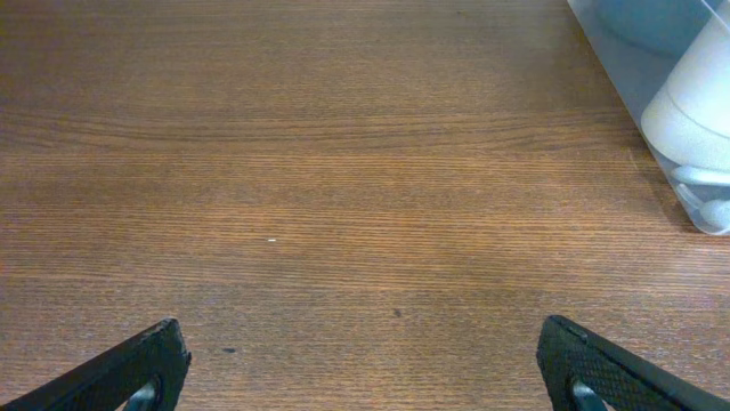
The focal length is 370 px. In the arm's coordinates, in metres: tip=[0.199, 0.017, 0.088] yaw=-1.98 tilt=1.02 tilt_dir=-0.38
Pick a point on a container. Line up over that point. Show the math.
Container: at (659, 39)
Going straight down, the gripper lands at: (372, 387)
Error right in the image ≈ 0.178 m
Error up in the image ≈ 0.187 m
Image right, in the arm's axes = (cos(yaw), sin(yaw)) = (cos(-1.98), sin(-1.98)) = (-0.398, -0.917)
Image up, in the arm's axes = (-sin(yaw), cos(yaw)) = (0.917, -0.398)
Move = error right × image right + error up × image up = 0.178 × (-0.398, -0.917) + 0.187 × (0.917, -0.398) = (0.101, -0.238) m
Goal = tip + move = (0.199, 0.017) + (0.101, -0.238) = (0.300, -0.221) m
Distance to move = √(0.101² + (-0.238)²) = 0.259 m
Lined up to begin with (within 0.02 m)? 0.259 ≥ 0.02, so no
